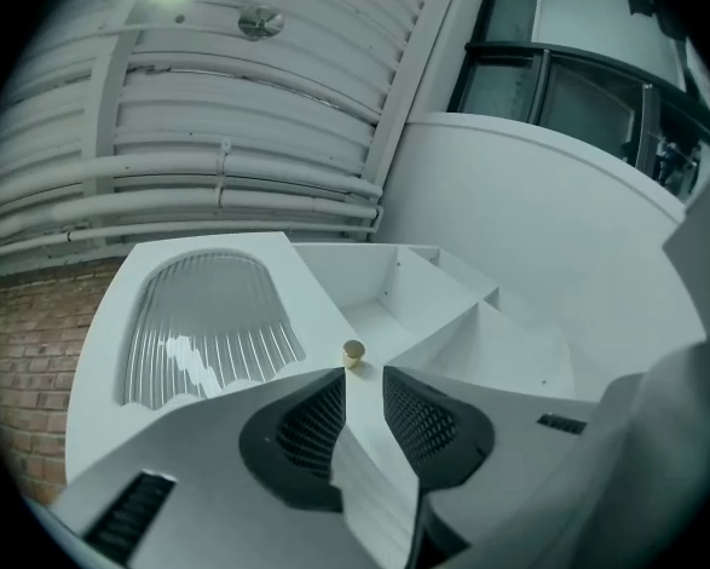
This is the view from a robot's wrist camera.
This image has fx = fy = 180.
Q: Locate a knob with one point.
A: x=352, y=352
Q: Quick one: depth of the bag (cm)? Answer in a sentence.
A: This photo doesn't show any bag.
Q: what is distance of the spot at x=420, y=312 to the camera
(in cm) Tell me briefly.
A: Looks like 58 cm.
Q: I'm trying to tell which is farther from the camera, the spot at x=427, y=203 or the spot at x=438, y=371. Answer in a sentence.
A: The spot at x=427, y=203 is the farther one.
